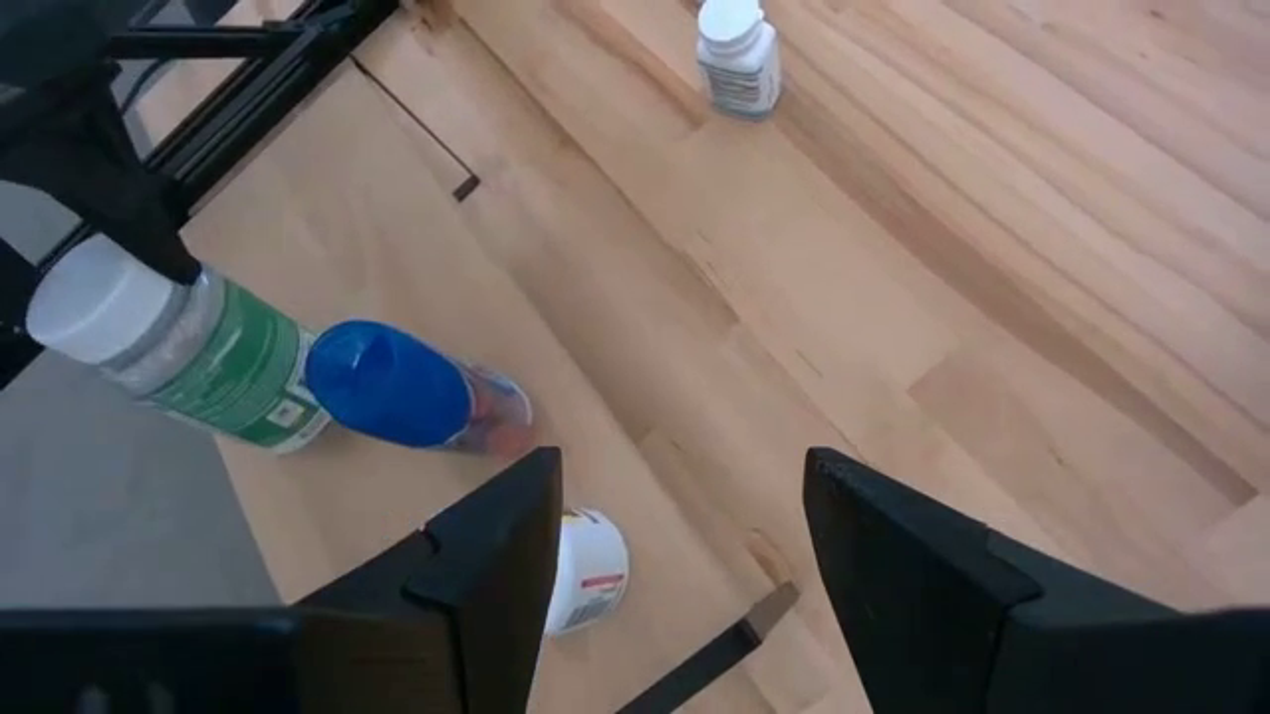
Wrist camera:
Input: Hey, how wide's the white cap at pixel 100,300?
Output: 4.2 cm.
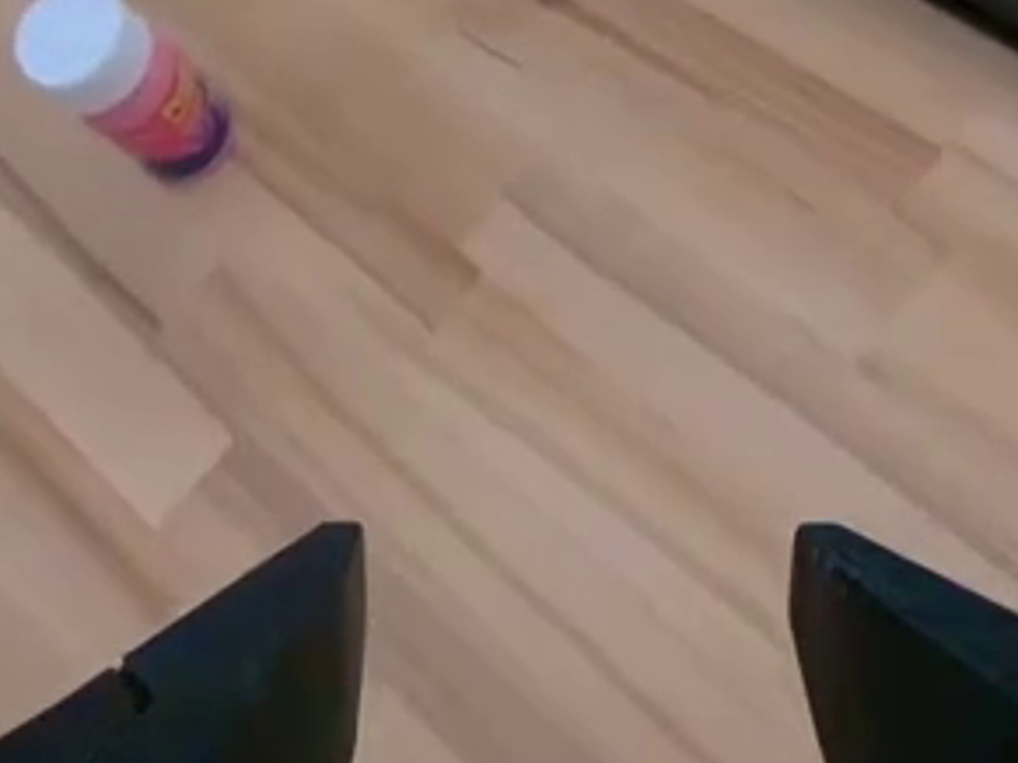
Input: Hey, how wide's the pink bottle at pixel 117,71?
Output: 3.7 cm.
